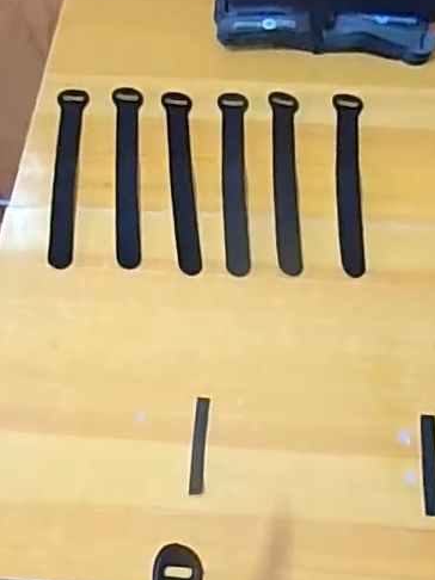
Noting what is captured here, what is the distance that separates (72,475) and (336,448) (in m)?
0.18

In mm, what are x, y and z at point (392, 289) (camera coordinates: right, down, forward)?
(133, 2, 520)

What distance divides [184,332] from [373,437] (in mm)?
157

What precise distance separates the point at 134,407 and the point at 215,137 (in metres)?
0.26

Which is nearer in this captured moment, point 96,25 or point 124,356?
point 124,356

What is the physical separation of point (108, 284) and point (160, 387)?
0.10m

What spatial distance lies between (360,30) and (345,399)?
37.2cm

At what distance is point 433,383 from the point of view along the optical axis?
1.564 feet

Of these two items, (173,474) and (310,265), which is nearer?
(173,474)

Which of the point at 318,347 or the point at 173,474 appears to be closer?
the point at 173,474

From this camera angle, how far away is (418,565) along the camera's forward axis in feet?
1.33

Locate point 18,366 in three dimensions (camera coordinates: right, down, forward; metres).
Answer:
(-0.144, 0.057, 0.476)

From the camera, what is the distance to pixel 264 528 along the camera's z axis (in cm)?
41.6

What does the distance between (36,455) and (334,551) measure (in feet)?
0.68

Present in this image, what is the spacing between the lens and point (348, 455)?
444mm

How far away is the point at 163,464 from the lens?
442 mm

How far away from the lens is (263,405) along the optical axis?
466mm

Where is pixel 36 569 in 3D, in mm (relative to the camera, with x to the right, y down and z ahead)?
(-115, 178, 403)

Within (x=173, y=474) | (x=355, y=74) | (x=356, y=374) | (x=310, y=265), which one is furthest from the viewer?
(x=355, y=74)

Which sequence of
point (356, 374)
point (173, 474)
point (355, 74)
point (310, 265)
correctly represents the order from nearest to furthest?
point (173, 474) → point (356, 374) → point (310, 265) → point (355, 74)

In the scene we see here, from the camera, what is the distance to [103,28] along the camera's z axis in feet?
2.23

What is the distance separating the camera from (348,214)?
1.843ft

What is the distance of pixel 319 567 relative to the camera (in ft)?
1.32
